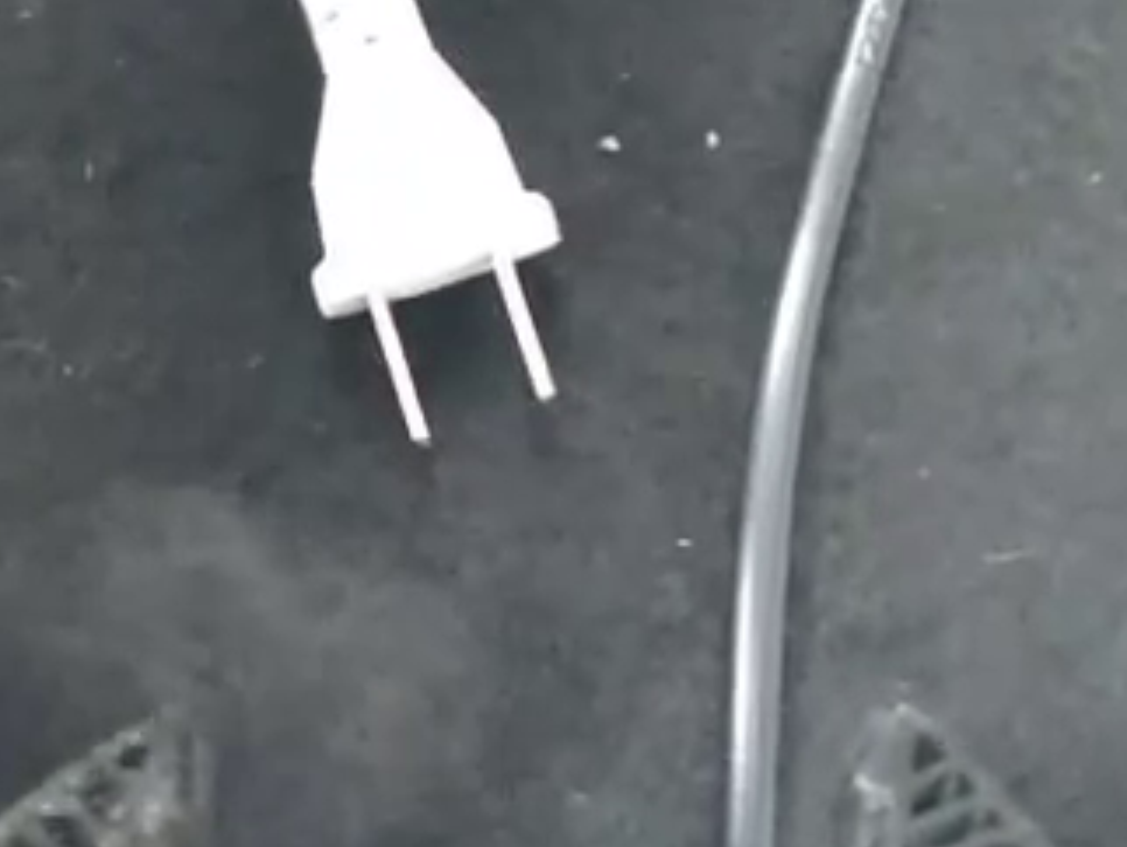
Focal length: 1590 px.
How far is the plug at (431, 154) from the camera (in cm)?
14.9
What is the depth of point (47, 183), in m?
0.163
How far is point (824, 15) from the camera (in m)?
0.168
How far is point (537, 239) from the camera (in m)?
0.152
